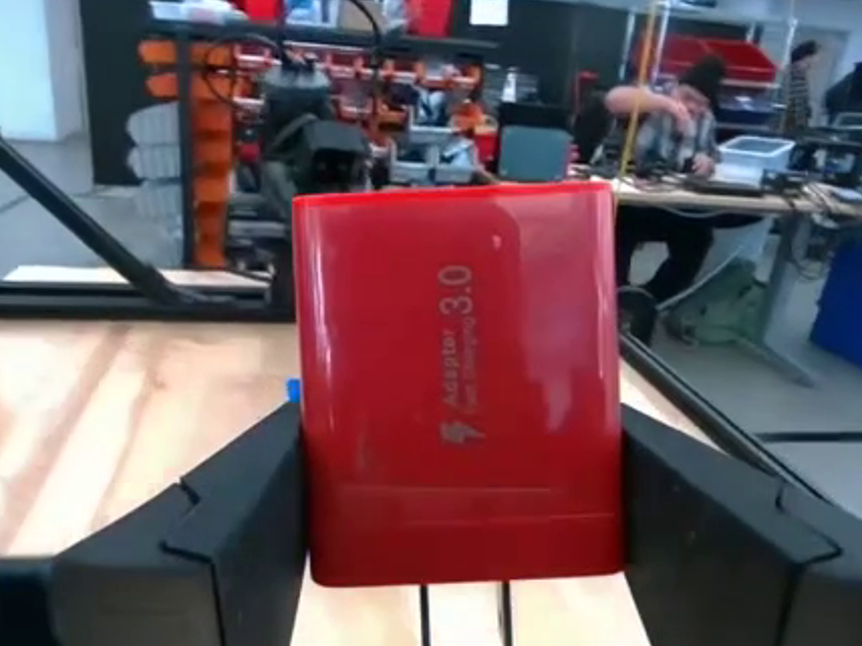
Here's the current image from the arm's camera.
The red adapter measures 1.7 inches across.
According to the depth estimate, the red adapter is 3.4 inches from the camera.
